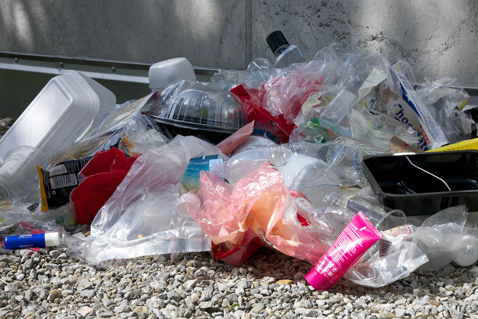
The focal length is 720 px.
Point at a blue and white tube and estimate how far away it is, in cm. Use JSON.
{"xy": [32, 240], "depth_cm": 90.9}
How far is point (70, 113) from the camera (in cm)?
116.3
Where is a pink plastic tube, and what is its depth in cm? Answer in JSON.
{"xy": [343, 252], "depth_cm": 78.3}
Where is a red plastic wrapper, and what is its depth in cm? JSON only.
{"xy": [99, 182], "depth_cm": 99.1}
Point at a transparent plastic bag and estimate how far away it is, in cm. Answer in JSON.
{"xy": [263, 215], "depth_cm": 83.7}
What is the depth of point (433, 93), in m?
1.124
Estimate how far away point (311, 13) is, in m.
1.360
